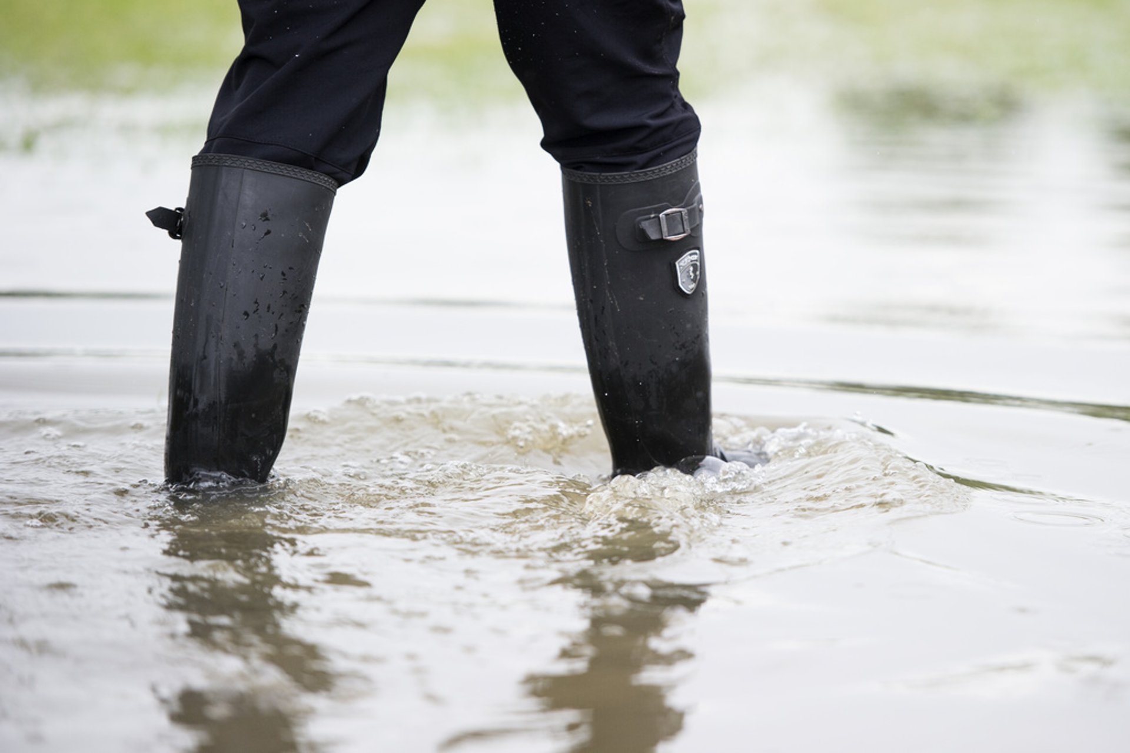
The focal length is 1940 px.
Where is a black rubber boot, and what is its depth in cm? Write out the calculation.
Position in the image: (240, 310)
Edges: (215, 477), (260, 159)
Size in pixels = √((260 - 215)² + (477 - 159)²) = 321 px
Real size ≈ 30.0 cm
Distance = focal length × real size / size in pixels = 1940 × 30.0 / 321 = 181.3 cm
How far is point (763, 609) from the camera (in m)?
1.613
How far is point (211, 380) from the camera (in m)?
1.803
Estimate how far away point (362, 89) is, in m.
1.805
